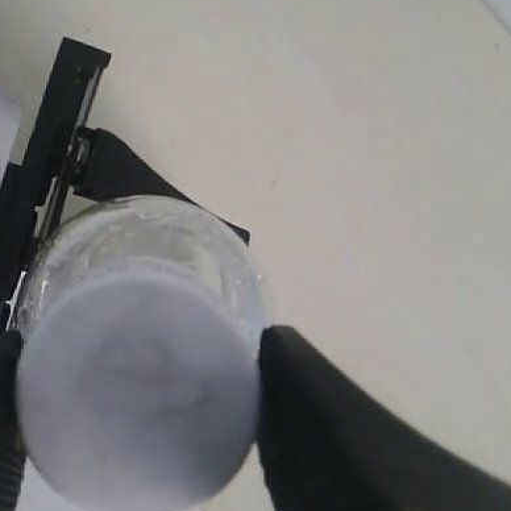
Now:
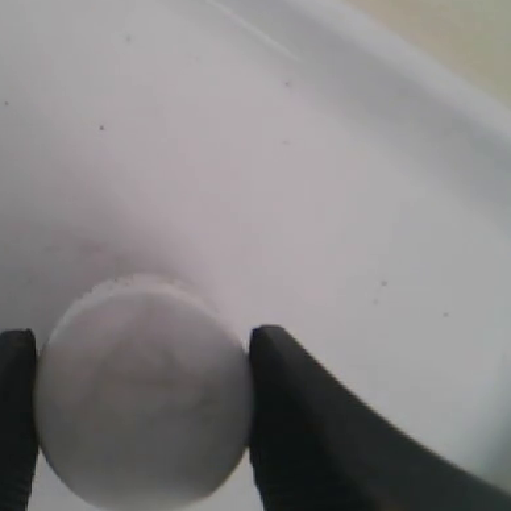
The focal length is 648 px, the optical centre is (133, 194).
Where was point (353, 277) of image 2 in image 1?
out of view
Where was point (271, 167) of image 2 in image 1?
out of view
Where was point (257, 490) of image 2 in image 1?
on the gripper
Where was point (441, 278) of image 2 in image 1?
out of view
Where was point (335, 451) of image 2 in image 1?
on the gripper
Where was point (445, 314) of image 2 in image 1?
out of view
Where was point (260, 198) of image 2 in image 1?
out of view
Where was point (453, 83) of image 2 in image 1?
out of view
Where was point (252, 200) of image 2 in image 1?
out of view
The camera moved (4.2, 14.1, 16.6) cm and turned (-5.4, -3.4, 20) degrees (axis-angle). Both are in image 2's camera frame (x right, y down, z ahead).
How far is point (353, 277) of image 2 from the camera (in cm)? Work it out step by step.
Same point in image 1: out of view, so can't triangulate
Depth ≈ 14.3 cm
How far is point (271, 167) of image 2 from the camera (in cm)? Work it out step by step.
Same point in image 1: out of view, so can't triangulate
Depth ≈ 14.8 cm
